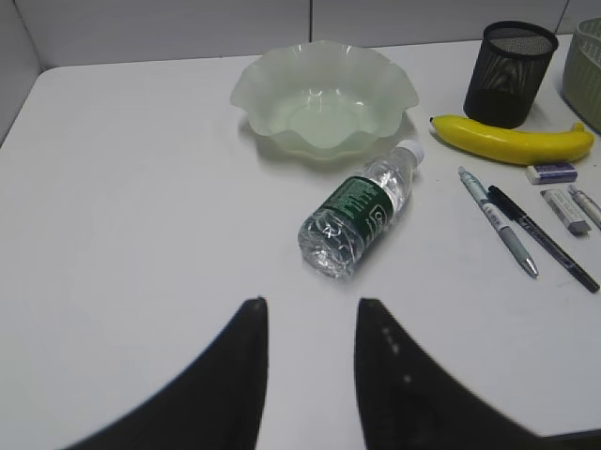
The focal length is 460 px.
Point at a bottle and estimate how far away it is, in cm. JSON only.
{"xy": [362, 214], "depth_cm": 41.2}
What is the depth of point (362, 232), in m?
0.41
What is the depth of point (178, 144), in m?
0.56
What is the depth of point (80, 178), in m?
0.52
